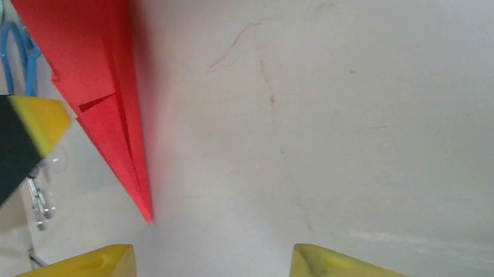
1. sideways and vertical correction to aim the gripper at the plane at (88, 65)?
Left by 3.2 inches, up by 0.1 inches
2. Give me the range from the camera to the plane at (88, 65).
9.5 inches
